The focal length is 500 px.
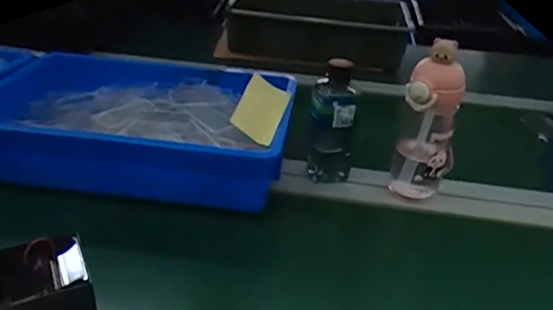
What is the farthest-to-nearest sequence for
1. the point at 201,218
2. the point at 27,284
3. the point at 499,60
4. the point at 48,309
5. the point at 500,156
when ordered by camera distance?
the point at 499,60 → the point at 500,156 → the point at 201,218 → the point at 27,284 → the point at 48,309

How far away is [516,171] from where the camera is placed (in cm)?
108.7

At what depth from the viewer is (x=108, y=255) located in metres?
0.65

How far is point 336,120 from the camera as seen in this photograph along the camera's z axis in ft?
2.20

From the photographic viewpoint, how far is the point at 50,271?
578mm

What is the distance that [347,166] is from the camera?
2.364 ft

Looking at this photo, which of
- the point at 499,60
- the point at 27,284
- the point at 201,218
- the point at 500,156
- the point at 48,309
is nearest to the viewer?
the point at 48,309

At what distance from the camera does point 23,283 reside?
585mm

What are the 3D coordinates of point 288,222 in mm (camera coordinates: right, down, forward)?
(18, 102, 752)

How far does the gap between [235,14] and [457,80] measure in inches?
26.53

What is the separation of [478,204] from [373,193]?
14.9 centimetres

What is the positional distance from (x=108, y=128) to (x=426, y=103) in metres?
0.50

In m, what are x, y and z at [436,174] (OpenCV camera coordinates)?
(0.217, 0.027, 0.675)

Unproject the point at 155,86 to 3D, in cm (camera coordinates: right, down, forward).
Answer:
(-22.5, -12.7, 92.8)

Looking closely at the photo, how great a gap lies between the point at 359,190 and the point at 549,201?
26.8cm

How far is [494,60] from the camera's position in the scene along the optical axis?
1.38m

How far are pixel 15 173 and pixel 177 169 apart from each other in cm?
43.8

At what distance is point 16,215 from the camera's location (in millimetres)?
851

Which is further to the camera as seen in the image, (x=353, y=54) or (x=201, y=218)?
(x=353, y=54)

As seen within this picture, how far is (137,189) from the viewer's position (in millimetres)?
832

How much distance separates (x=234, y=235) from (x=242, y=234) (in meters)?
0.02

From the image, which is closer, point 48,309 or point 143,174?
point 48,309
